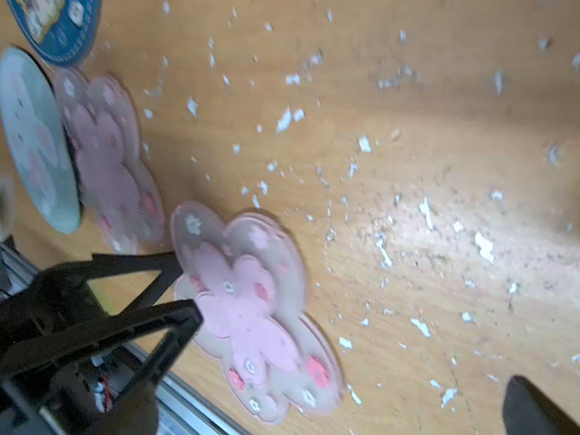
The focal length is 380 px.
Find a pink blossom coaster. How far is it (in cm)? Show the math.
Location: (246, 280)
Edge pixels: (217, 215), (286, 415)
Size in the image = √((286 − 217)² + (415 − 215)²) = 212 px
Physical size ≈ 13.1 cm
Depth = focal length × physical size / size in the image = 380 × 13.1 / 212 = 23.5 cm
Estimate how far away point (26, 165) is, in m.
0.416
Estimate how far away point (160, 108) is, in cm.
24.0
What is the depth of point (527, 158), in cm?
12.6
